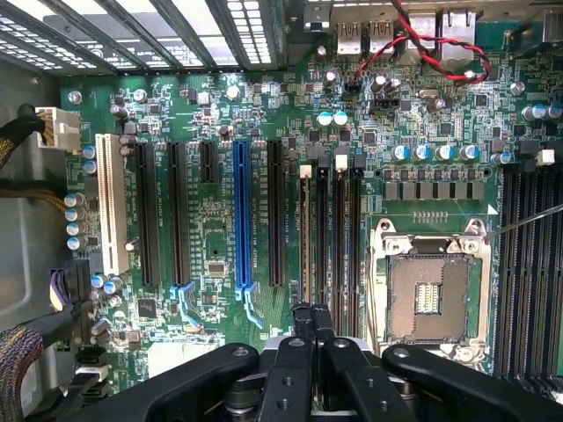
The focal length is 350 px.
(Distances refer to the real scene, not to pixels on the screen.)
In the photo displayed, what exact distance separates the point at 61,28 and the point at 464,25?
193 millimetres

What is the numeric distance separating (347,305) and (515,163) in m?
0.130

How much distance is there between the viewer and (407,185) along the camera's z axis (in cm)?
20.7

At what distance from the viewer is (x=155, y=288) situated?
227 mm

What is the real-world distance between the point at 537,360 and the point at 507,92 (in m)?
0.169

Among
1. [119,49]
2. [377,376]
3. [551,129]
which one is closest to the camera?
[377,376]

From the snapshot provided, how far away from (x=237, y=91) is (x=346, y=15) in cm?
7.4

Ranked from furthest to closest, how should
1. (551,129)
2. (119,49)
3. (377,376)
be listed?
1. (551,129)
2. (119,49)
3. (377,376)

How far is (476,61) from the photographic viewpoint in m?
0.204

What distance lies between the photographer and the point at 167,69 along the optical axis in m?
0.208

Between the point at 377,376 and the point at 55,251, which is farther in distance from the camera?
the point at 55,251

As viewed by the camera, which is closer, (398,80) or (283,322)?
(398,80)

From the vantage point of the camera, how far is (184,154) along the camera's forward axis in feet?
0.701

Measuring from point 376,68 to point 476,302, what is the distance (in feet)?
0.523

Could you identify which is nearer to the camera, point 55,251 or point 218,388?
point 218,388

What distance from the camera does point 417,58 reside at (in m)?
0.193

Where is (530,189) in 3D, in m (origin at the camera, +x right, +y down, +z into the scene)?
(0.150, -0.015, 0.206)

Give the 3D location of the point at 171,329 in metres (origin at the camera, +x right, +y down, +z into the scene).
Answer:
(-0.073, 0.076, 0.230)

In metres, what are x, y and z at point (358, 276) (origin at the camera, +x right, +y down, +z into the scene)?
(0.049, 0.039, 0.218)

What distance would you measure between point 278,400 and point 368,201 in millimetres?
158

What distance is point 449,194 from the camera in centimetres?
20.6

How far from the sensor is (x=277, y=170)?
20.5 cm

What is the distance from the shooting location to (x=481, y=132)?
20.8 cm
